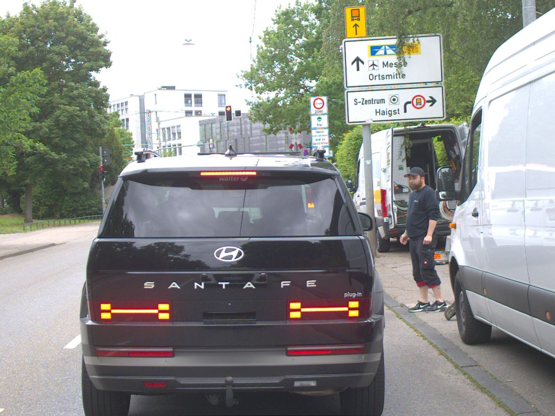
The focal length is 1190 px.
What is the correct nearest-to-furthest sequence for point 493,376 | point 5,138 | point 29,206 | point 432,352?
point 493,376 < point 432,352 < point 5,138 < point 29,206

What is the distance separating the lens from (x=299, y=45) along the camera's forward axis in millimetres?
64066

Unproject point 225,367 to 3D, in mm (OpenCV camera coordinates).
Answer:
(-290, 891, 6687)

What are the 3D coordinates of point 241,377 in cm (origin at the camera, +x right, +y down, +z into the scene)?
(-20, 95, 669)

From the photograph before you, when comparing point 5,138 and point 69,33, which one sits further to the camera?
point 69,33

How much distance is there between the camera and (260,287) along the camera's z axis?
6.65 m

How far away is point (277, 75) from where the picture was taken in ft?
208

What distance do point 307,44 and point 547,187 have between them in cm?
5742

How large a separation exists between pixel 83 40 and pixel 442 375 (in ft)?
171

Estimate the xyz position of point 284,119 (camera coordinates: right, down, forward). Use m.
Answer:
(0.40, -4.89, 66.37)

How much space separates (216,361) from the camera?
21.9 ft

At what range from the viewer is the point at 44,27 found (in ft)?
196

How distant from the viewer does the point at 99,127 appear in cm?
6082

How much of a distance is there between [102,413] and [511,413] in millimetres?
2714

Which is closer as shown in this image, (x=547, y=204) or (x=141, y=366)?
(x=141, y=366)

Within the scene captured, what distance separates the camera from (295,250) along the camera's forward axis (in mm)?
6742

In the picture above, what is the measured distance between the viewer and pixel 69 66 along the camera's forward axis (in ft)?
196

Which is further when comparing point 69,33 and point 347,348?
point 69,33

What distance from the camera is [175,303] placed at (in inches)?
263

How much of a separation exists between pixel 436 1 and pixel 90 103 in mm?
35719

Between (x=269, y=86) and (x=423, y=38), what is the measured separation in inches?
1598

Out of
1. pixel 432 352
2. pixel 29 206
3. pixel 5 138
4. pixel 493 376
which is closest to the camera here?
pixel 493 376

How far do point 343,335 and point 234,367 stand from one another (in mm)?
639
